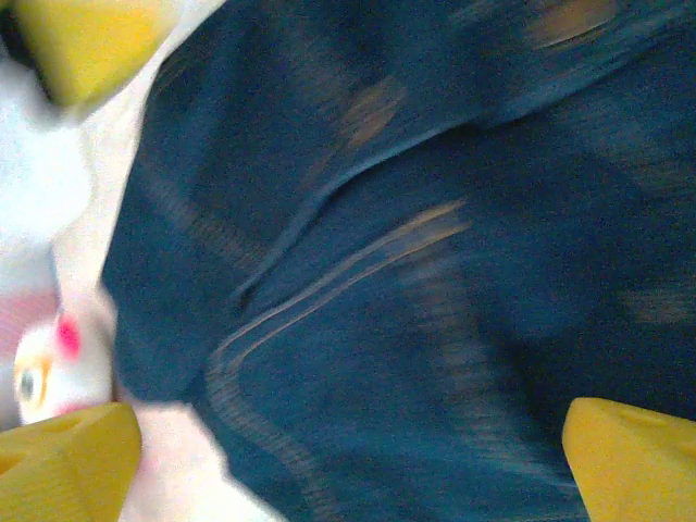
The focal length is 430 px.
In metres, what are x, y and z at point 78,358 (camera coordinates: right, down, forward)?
(-0.256, 0.093, 0.411)

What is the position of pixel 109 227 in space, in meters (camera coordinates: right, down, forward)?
(-0.233, -0.035, 0.423)

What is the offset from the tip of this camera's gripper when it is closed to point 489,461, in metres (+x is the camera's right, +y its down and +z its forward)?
(0.048, 0.033, 0.051)

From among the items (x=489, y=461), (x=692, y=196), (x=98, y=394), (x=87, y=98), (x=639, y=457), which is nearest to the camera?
(x=639, y=457)

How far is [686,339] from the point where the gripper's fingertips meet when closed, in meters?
0.103

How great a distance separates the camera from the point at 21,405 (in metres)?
0.400

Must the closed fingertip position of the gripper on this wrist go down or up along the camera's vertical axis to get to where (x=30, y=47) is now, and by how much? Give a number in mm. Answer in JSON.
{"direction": "up", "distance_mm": 132}

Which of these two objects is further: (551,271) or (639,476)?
(551,271)

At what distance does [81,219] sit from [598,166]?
0.502m

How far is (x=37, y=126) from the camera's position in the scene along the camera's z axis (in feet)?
1.501

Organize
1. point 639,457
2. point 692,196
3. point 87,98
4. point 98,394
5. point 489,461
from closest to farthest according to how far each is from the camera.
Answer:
point 639,457
point 692,196
point 489,461
point 87,98
point 98,394

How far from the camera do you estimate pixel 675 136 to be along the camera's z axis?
121mm

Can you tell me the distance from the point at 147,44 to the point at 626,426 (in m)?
0.245

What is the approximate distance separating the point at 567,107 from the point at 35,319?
0.707 m

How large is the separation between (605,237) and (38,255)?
0.689 metres

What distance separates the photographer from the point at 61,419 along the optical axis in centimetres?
8.3

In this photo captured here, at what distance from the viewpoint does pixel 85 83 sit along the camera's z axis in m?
0.203

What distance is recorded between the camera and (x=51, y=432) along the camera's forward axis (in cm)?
7.6

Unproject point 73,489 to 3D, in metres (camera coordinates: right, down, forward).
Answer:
(-0.047, 0.039, 0.073)

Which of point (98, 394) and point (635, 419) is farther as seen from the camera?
point (98, 394)

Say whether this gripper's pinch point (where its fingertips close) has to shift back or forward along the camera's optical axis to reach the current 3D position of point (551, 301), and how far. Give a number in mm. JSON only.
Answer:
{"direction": "forward", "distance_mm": 42}

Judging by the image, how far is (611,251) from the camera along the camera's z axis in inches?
5.14

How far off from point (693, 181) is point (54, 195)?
1.779 ft

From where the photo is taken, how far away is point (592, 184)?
133 mm

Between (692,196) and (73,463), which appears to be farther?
(692,196)

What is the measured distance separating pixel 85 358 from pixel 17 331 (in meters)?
0.264

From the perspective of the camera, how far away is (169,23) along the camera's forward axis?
8.56 inches
